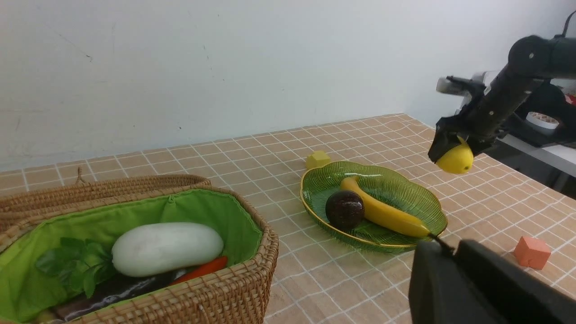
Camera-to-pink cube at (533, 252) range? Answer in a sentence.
I'd say 0.654 meters.
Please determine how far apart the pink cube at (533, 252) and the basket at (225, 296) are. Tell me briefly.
About 0.534 meters.
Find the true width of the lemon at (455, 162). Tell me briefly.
roughly 0.055 meters
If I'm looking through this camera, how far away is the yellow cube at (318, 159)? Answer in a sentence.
Its depth is about 0.809 meters.
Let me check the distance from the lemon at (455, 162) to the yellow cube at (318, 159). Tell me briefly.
Looks like 0.252 meters.
